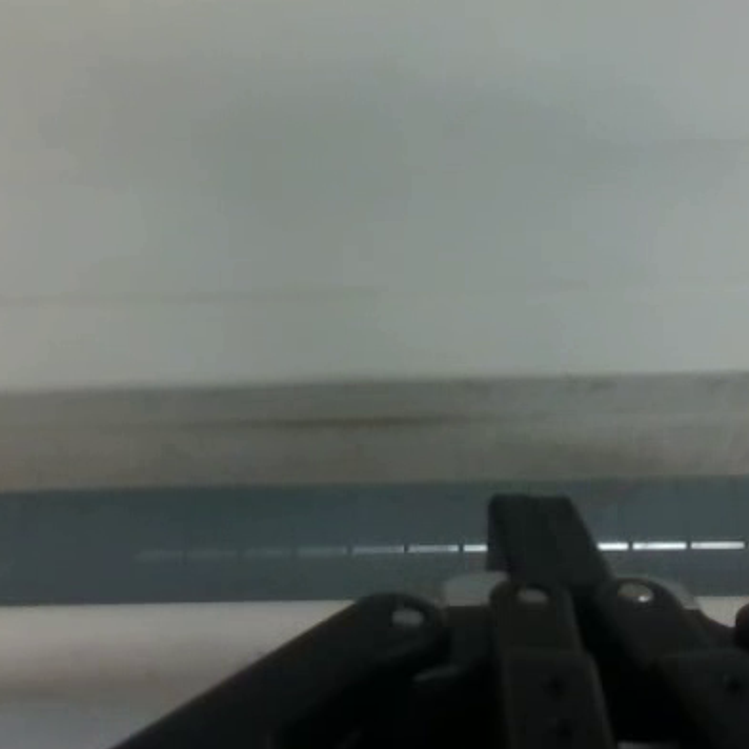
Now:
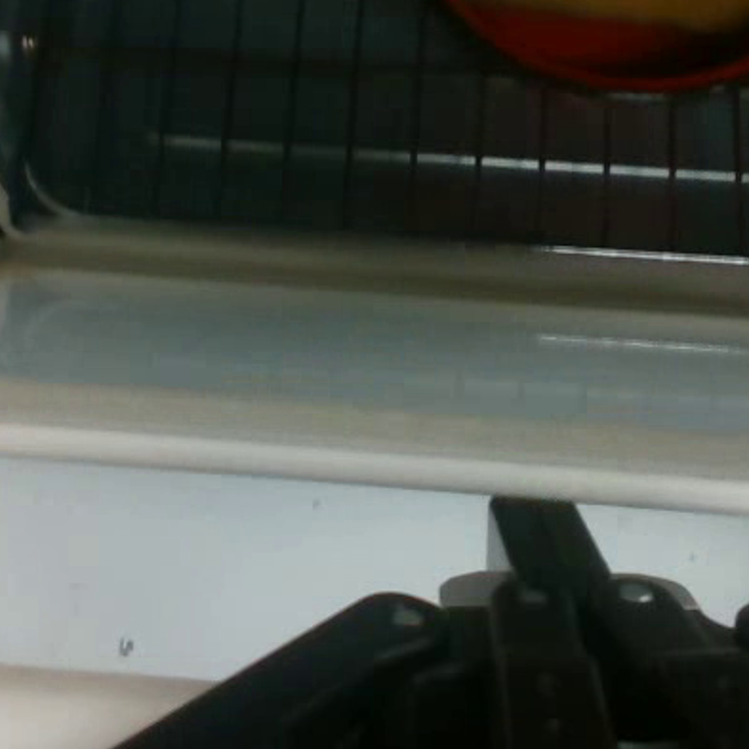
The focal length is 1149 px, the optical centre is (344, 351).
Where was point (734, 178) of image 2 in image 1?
[634, 550]
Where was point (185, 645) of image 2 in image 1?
out of view
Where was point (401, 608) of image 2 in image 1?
on the gripper
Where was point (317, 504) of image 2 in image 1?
out of view
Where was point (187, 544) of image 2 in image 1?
out of view
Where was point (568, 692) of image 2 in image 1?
on the gripper
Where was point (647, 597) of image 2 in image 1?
on the gripper
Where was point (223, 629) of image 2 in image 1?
out of view
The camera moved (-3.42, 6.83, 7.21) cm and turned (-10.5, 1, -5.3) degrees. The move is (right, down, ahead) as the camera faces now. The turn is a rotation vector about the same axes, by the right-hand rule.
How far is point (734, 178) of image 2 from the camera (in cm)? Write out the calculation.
Match in image 1: (634, 550)
Lens distortion: small
With the camera's turn undone = (634, 550) rotated by (10.5, -1, 5.3) degrees = (599, 362)
Parallax in y = 362 - 178 = 184 px
Pixels from centre = 362 - 351 = 11 px
Depth = (focal length * move down - pixels from centre * move ahead) / parallax = (1149 * 6.83 - 11 * 7.21) / 184 = (7847.67 - 79.31) / 184 = 7768.36 / 184 = 42.2 cm
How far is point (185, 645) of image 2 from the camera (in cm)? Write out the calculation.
Match in image 1: out of view, so can't triangulate
Depth by eye ≈ 41.2 cm
